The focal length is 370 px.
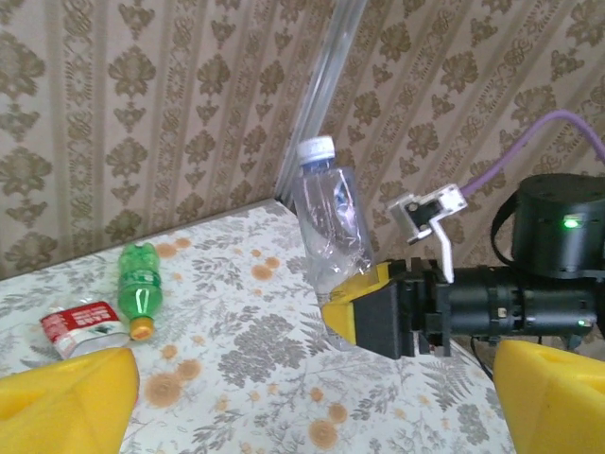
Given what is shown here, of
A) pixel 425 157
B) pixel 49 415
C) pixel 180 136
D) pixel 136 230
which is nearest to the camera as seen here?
pixel 49 415

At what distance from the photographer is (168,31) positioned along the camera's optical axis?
1.669ft

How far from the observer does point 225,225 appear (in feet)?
2.570

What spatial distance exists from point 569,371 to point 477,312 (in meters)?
0.226

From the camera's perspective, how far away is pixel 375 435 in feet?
1.703

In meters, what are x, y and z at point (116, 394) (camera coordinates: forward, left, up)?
(0.085, 0.044, -0.039)

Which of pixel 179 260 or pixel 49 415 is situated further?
pixel 179 260

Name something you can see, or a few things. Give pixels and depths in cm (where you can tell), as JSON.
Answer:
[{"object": "green bottle", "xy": [138, 288], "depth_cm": 51.6}, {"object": "clear bottle", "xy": [333, 222]}]

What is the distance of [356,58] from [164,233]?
528 mm

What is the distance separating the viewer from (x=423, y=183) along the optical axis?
74.9 cm

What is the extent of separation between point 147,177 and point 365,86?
18.43 inches

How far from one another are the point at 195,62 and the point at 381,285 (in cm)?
47.3

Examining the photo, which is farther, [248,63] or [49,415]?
[248,63]

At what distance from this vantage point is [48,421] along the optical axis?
0.210 ft

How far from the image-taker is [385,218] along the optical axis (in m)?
0.827

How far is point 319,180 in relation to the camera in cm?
30.4

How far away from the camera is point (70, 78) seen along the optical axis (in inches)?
17.80

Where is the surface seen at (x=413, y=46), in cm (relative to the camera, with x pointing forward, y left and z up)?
(68.8, -20.3, 34.0)
